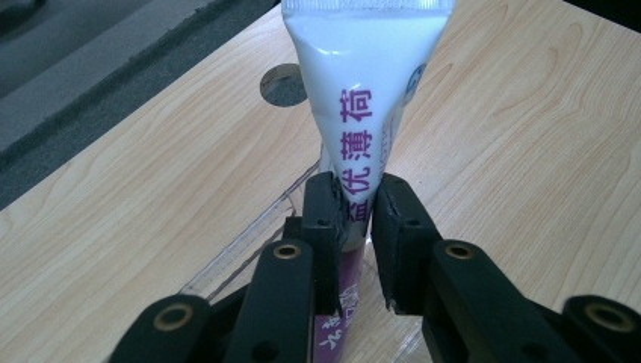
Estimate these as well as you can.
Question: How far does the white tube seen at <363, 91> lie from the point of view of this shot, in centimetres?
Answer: 7.5

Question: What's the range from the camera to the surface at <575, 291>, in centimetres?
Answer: 20.9

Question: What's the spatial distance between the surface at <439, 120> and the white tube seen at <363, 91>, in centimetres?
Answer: 21.6

